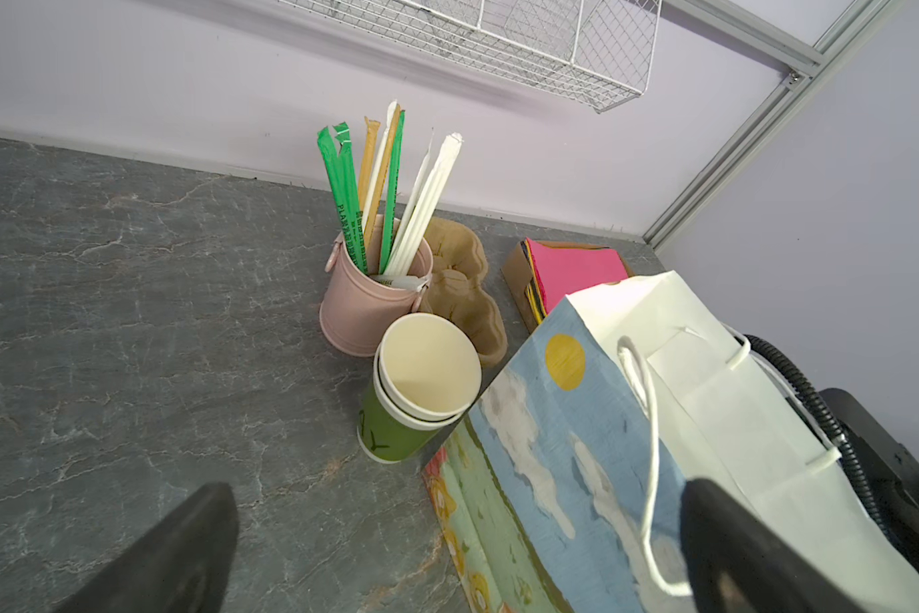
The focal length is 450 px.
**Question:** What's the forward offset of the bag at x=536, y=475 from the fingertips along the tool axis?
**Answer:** Moving straight along its axis, the tool tip reaches the level of the bag after 149 mm.

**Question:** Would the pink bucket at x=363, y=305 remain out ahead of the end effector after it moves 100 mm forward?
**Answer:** Yes.

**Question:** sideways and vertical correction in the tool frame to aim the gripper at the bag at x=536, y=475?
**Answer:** Aligning the claw with the bag at x=536, y=475 in the tool frame takes 62 mm to the right and 176 mm down.

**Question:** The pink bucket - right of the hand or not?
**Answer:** No.

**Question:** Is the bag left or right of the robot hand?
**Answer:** In this image, the bag sits on the gripper's right.

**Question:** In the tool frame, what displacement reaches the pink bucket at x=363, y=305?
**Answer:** In the end effector's own frame, reaching the pink bucket at x=363, y=305 takes a move of 79 mm to the left, 151 mm down and 312 mm forward.

